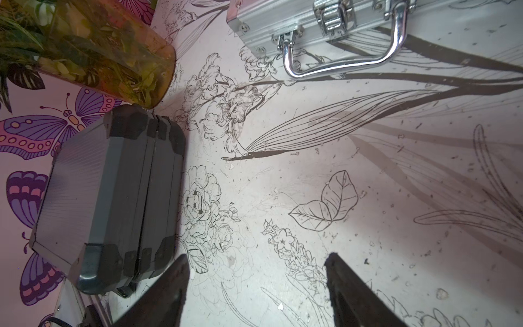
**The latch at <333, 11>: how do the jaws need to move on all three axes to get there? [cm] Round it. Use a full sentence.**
Seen from the gripper's frame, the fingertips reach the latch at <333, 11> by moving 6 centimetres to the right, 12 centimetres up and 13 centimetres forward.

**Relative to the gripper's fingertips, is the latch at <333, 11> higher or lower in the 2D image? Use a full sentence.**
In the 2D image, the latch at <333, 11> appears higher than the gripper's fingertips.

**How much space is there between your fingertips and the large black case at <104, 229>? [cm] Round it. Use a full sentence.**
The separation between the fingertips and the large black case at <104, 229> measures 20 centimetres.

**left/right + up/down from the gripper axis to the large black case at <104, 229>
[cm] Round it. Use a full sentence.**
Aligning the claw with the large black case at <104, 229> in the end effector's frame takes 17 centimetres to the left and 7 centimetres down.

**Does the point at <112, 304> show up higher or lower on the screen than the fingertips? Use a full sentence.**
The point at <112, 304> is lower in the picture.

